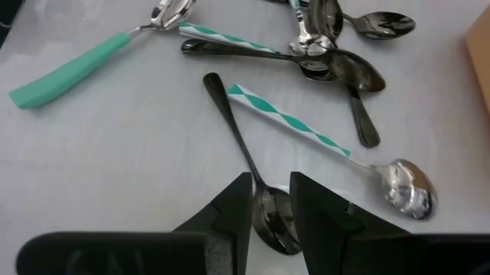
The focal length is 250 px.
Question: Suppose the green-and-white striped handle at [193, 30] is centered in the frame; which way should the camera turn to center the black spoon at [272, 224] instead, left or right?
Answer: right

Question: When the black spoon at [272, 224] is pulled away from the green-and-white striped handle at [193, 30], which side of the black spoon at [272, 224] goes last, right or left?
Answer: left

